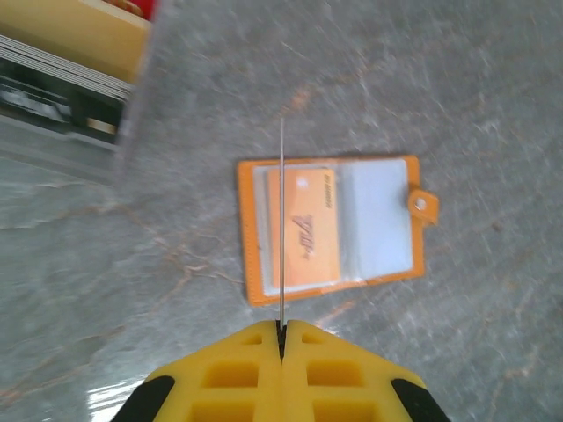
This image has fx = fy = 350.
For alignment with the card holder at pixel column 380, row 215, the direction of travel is right.
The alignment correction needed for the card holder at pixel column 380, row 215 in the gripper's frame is 8.0 centimetres right and 5.3 centimetres down.
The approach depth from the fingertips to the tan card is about 16.5 centimetres.
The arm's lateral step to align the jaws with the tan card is 2.2 centimetres right.
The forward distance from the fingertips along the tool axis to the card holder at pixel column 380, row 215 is 18.4 centimetres.
